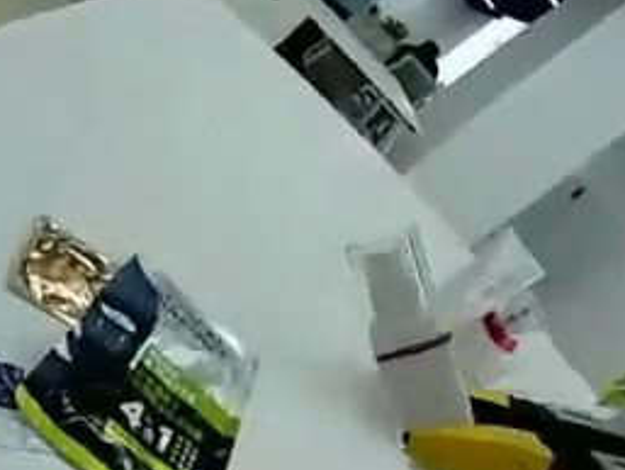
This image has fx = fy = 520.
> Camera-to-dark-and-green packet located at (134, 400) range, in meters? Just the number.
0.252
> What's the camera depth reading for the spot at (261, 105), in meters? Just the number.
0.746
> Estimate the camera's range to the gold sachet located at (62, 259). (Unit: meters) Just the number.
0.277
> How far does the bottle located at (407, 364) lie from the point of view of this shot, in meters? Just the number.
0.162
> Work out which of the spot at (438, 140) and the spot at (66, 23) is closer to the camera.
spot at (66, 23)
